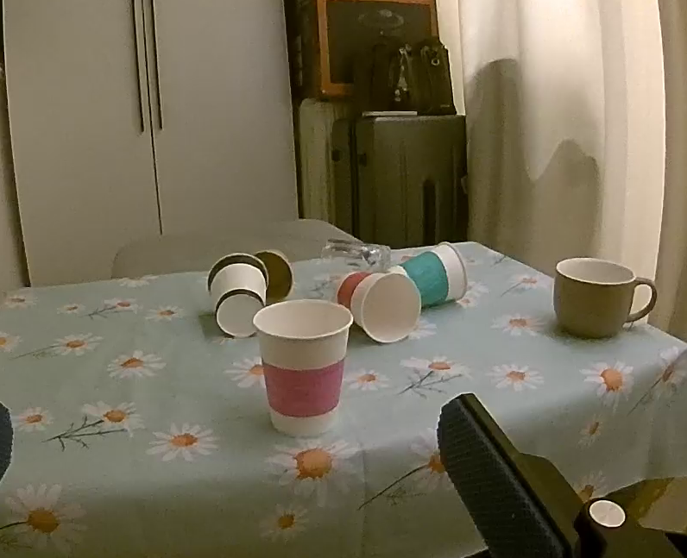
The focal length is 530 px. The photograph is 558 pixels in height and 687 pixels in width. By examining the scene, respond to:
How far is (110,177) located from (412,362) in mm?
1502

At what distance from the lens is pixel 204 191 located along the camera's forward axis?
180.3 centimetres

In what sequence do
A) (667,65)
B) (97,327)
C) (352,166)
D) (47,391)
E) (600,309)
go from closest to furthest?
(47,391), (600,309), (97,327), (667,65), (352,166)

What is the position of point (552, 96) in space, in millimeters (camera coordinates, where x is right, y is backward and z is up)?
(545, -1217, 440)

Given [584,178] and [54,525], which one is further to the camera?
[584,178]

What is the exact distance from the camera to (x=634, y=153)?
3.305 ft

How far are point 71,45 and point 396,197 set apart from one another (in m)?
1.183

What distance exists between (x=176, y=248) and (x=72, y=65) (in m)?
0.920

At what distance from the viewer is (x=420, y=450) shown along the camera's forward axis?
1.310ft

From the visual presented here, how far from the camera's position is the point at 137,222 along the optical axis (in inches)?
69.03

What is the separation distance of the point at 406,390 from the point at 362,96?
123.7cm

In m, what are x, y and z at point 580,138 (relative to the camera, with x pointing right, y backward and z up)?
(0.606, -1.209, 0.333)

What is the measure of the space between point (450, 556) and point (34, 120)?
1760 millimetres

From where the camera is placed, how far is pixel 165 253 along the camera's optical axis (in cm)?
111.0

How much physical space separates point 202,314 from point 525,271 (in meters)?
0.480

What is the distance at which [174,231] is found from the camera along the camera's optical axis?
5.926 ft

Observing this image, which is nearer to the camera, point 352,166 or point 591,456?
point 591,456

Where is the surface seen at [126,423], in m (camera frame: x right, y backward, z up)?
(-0.176, -0.407, -0.123)

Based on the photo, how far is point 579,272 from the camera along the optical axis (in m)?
0.591

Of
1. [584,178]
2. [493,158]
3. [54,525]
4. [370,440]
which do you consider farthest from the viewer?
[493,158]

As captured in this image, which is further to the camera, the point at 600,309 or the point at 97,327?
the point at 97,327

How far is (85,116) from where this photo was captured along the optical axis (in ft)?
5.204

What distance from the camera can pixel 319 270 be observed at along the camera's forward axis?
80.9 cm
